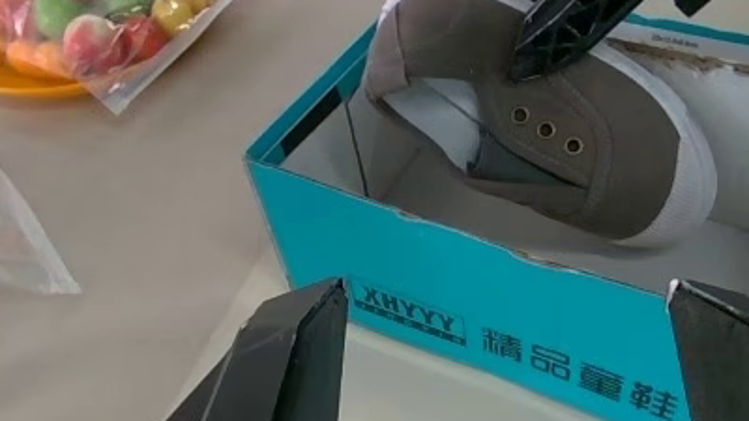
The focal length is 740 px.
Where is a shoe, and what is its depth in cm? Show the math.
Location: (592, 145)
Opposite edges: (377, 29), (711, 207)
Span in pixels = √((711 − 377)² + (207 − 29)²) = 378 px
Actual span ≈ 13.1 cm
Depth = focal length × actual span ÷ span in pixels = 740 × 13.1 ÷ 378 = 25.6 cm
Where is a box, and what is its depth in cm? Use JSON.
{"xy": [455, 272], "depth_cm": 23.6}
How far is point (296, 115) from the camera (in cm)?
26.3
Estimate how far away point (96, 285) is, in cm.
33.0
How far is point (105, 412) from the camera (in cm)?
29.3
